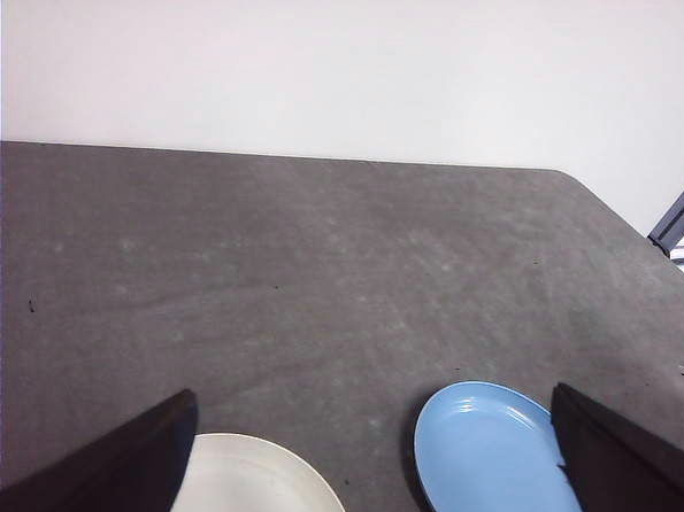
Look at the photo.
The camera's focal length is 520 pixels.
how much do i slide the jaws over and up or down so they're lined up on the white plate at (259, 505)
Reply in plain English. 0.095 m to the left and 0.248 m down, then it's aligned.
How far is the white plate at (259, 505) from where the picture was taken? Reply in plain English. Estimated at 0.419 m.
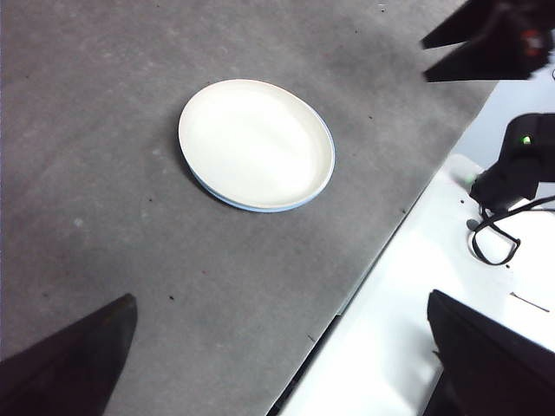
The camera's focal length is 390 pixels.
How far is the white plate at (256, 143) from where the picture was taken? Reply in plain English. Estimated at 0.539 m.
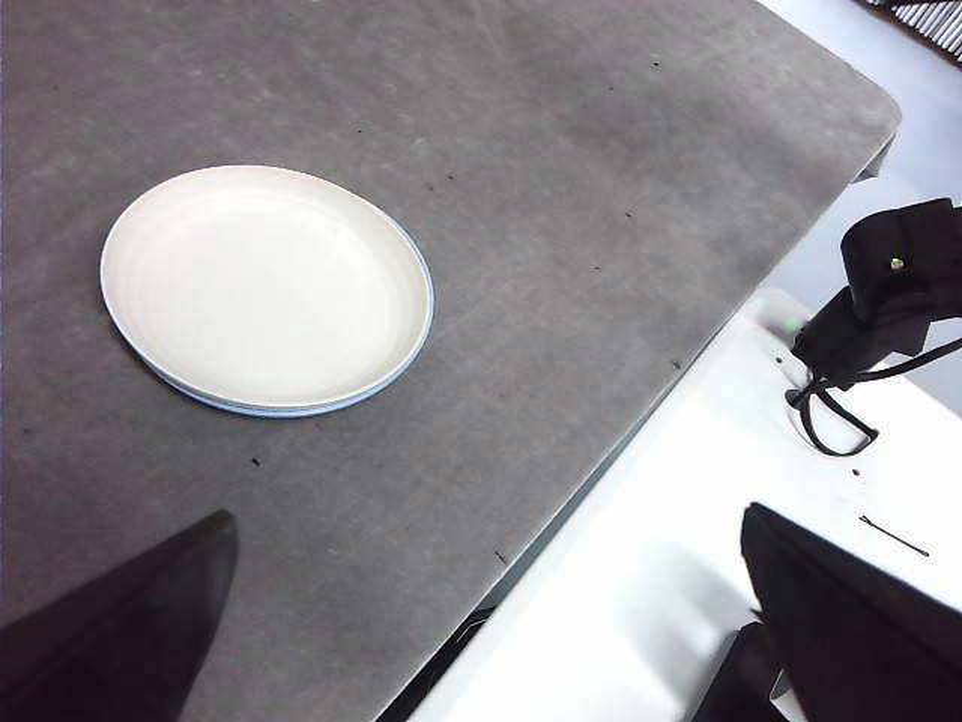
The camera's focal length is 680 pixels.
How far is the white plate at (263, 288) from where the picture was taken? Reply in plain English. Estimated at 0.479 m.
